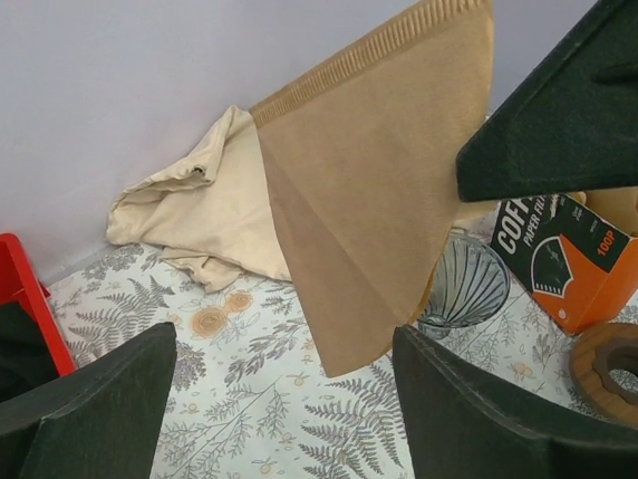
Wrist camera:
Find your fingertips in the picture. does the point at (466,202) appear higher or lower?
In the picture, the point at (466,202) appears higher than the fingertips.
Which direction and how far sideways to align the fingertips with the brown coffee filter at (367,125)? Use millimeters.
Probably 24 mm right.
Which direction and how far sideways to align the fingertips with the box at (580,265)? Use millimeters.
Probably 254 mm right.
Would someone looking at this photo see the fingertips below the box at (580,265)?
Yes.
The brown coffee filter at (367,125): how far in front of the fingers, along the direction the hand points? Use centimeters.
Roughly 4.3 cm ahead of the tips.
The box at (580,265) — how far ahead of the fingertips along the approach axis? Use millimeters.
The box at (580,265): 192 mm.
